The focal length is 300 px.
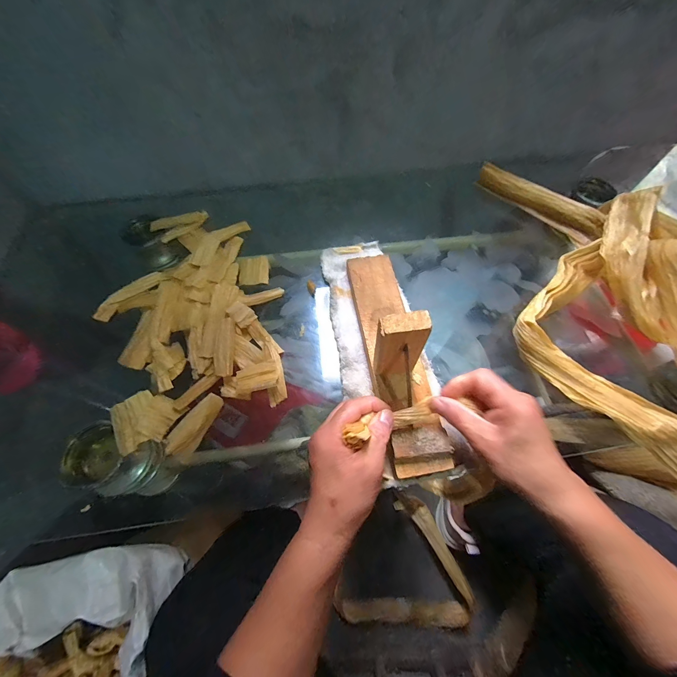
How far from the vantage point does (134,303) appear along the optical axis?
0.40 meters

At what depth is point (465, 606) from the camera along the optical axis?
1.999ft

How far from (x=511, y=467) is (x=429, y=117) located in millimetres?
506

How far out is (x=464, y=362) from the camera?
2.139ft

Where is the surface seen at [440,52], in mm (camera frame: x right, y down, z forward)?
(137, -384, 402)

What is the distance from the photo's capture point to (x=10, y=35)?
0.34 meters

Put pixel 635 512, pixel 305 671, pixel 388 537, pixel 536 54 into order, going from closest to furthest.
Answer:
pixel 305 671 < pixel 635 512 < pixel 536 54 < pixel 388 537

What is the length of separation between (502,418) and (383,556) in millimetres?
583

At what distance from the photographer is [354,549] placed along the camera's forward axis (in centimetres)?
66.3

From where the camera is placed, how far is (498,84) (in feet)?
1.49

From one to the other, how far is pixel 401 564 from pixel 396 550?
0.089ft

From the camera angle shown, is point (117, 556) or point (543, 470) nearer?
point (543, 470)

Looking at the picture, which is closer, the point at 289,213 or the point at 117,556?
the point at 117,556

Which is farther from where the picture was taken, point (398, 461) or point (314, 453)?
point (398, 461)

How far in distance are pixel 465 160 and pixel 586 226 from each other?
232 mm

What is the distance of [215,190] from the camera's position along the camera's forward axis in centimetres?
51.2

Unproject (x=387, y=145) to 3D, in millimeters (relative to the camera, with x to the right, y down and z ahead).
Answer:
(82, -321, 498)

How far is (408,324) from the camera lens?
252mm

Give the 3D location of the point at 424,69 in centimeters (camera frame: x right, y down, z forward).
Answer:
(11.9, -37.1, 41.3)

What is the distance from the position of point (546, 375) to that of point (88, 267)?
72.7 centimetres

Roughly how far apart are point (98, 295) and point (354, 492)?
58.2 centimetres

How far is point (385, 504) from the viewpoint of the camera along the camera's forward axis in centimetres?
70.5

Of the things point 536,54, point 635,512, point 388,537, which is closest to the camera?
point 635,512
